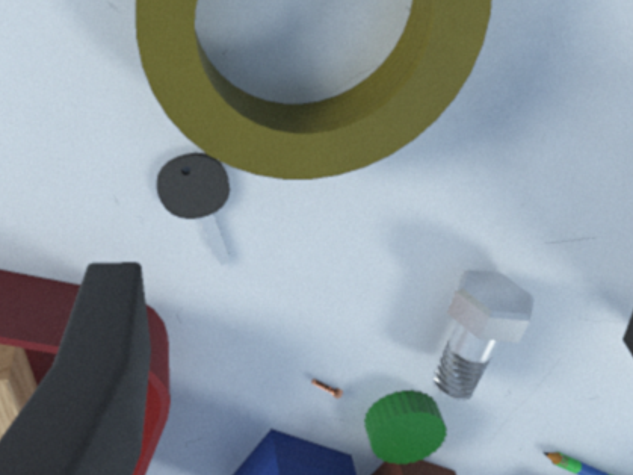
> Is the cap seen at (405, 427) nearer to the camera than the bolt seen at (479, 329), or the other way round?
the bolt
> Could you work out the distance between the cap seen at (405, 427) and the key seen at (197, 194) in millimetres?
162 millimetres
> Could you estimate how far the surface at (573, 273) is from the camera in millimetres?
358 millimetres
